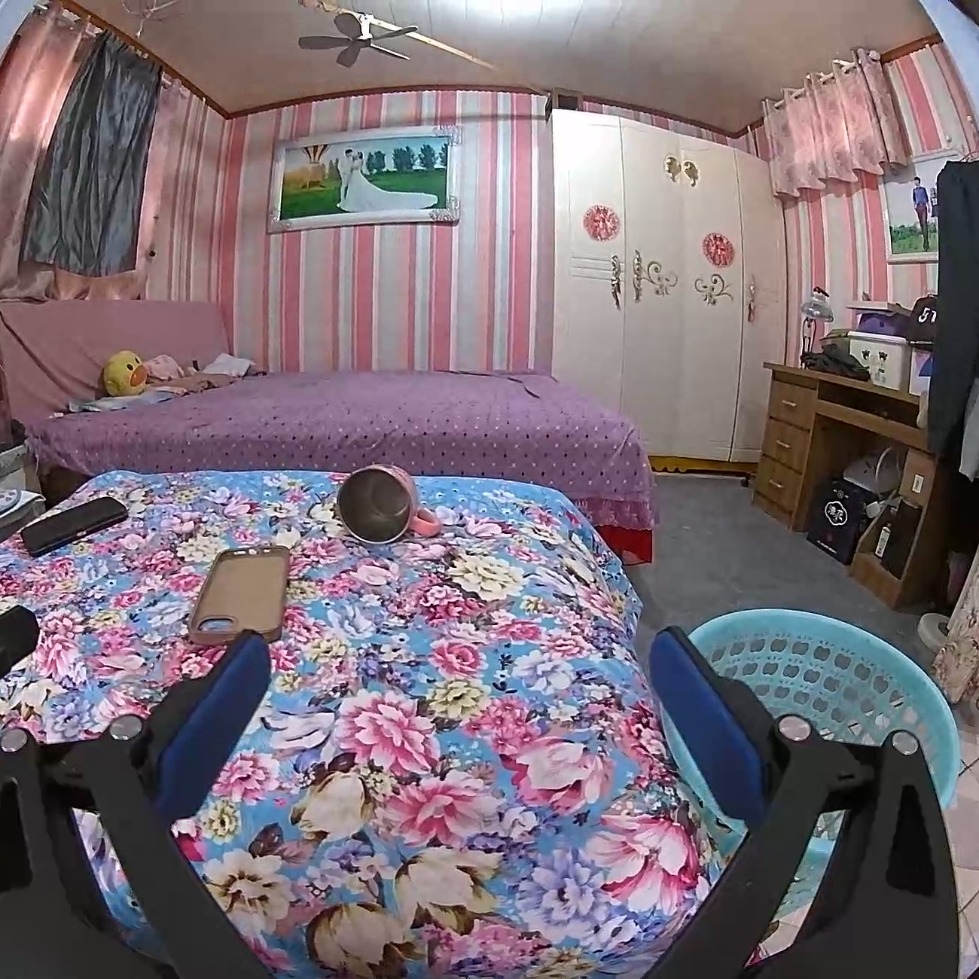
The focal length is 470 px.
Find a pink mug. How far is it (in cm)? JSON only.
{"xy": [382, 506], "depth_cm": 48.3}
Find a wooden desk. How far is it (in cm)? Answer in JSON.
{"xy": [832, 453], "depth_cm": 157.6}
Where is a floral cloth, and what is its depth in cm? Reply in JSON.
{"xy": [456, 717], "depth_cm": 24.6}
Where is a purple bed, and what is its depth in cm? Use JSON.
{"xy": [337, 422], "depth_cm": 119.3}
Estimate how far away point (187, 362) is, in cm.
240.7
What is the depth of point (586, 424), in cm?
116.2
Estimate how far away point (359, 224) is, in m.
2.69
